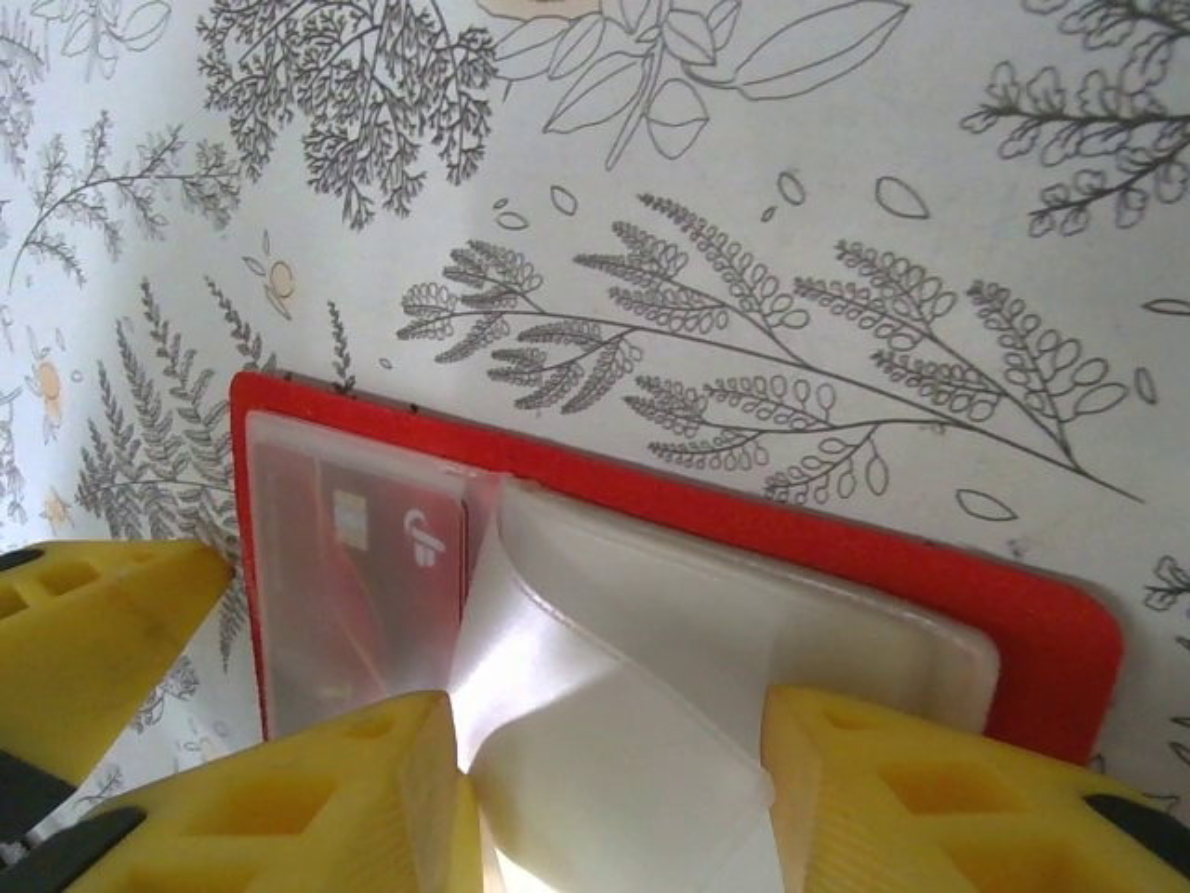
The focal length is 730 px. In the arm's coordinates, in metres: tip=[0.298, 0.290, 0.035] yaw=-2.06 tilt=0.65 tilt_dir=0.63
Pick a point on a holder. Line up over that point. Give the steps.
Holder: pixel (837, 536)
Going straight down, the gripper lands at: (657, 682)
Gap right in the picture ~ 0.023 m
Gap up in the picture ~ 0.023 m
Picture right, in the arm's axes = (cos(yaw), sin(yaw)) = (cos(-2.06), sin(-2.06)) = (-0.470, -0.883)
Picture up, in the arm's axes = (-sin(yaw), cos(yaw)) = (0.883, -0.470)
Move = gap right * picture right + gap up * picture up = 0.023 * (-0.470, -0.883) + 0.023 * (0.883, -0.470) = (0.009, -0.031) m
New position = tip + move = (0.298, 0.290) + (0.009, -0.031) = (0.307, 0.259) m
Distance to move = sqrt(0.009**2 + (-0.031)**2) = 0.032 m
Lined up before the move (within 0.02 m)? 0.032 >= 0.02, so no
